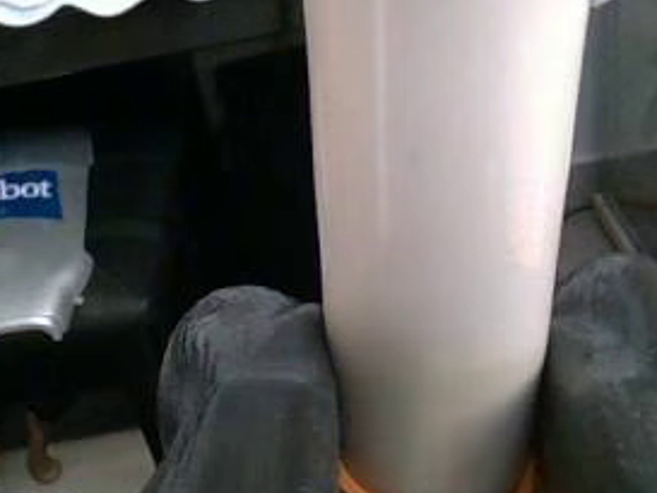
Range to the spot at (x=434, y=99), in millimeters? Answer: 70 millimeters.
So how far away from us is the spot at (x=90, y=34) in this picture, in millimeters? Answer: 670 millimeters.
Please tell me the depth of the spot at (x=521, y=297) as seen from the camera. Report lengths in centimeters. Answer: 8.0 centimeters.
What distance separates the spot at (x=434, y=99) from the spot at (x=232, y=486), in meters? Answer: 0.030 meters.
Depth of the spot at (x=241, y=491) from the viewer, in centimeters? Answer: 6.6 centimeters.
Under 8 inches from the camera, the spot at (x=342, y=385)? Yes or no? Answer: Yes.
